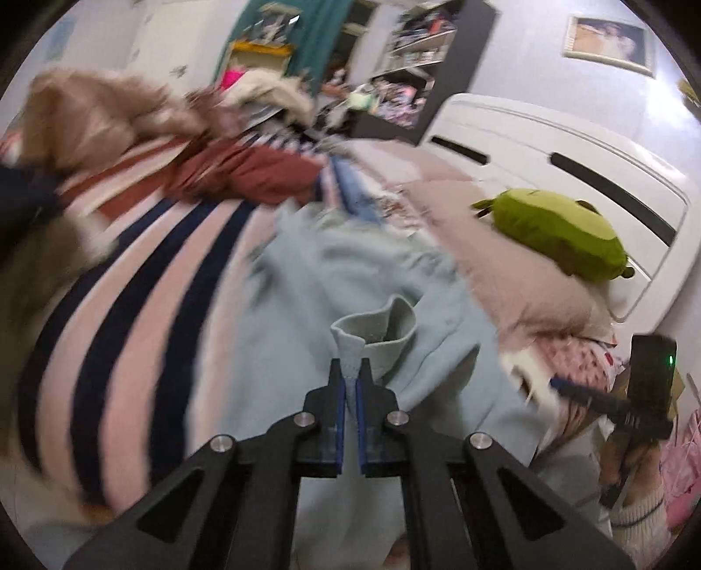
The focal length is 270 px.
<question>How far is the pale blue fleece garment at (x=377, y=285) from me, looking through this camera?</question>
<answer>12.7 inches</answer>
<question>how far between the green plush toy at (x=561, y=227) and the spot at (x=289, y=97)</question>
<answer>71.8 inches</answer>
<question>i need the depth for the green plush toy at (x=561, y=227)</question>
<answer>16.6 inches</answer>
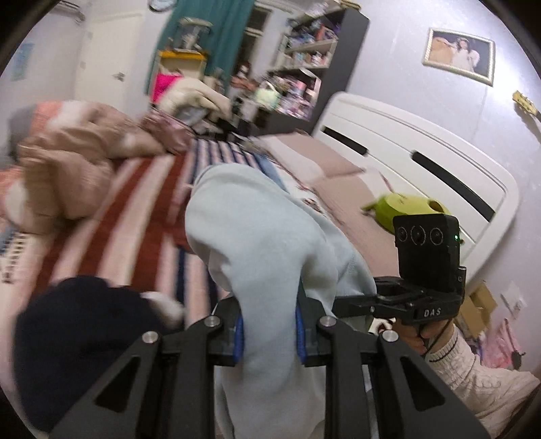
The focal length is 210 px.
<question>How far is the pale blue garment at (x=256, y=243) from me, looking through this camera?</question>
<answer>4.2 inches</answer>
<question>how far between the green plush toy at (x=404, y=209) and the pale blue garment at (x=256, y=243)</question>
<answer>29.6 inches</answer>
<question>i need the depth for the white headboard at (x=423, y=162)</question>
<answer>31.4 inches</answer>
